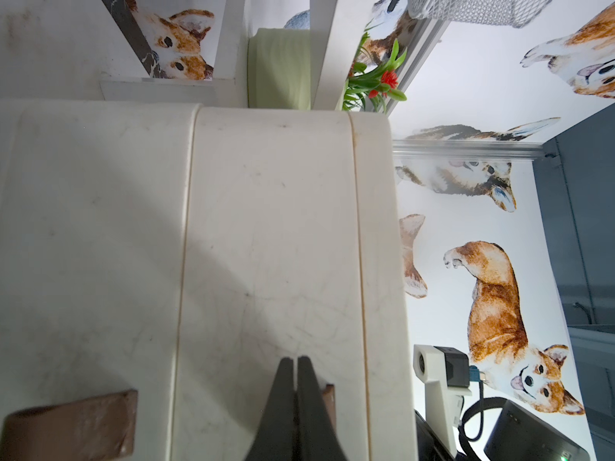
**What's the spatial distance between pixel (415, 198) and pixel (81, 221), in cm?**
75.6 cm

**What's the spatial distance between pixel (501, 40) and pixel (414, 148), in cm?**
31.5 cm

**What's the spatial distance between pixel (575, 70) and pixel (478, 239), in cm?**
38.4 cm

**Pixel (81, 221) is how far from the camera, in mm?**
99 mm

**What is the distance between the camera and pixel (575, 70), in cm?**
51.5 cm

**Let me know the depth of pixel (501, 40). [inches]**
17.6 in

